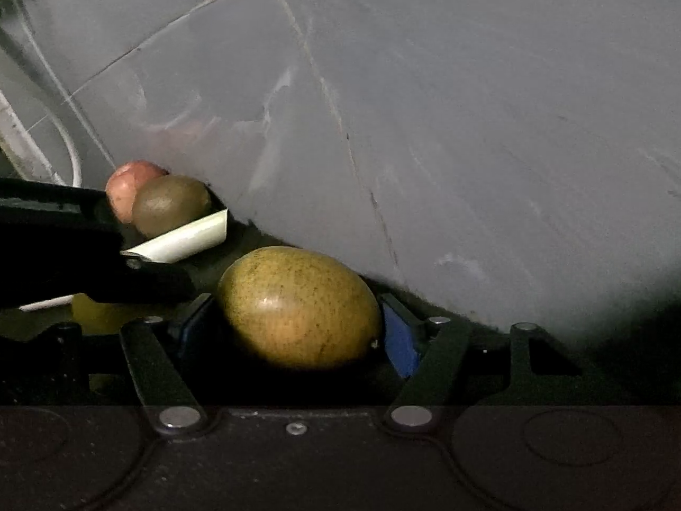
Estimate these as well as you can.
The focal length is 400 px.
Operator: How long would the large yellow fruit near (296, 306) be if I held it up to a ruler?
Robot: I'd say 5 cm.
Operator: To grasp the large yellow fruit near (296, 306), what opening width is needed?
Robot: I'd say 4 cm.
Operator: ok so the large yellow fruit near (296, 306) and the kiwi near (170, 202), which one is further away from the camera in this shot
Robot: That's the kiwi.
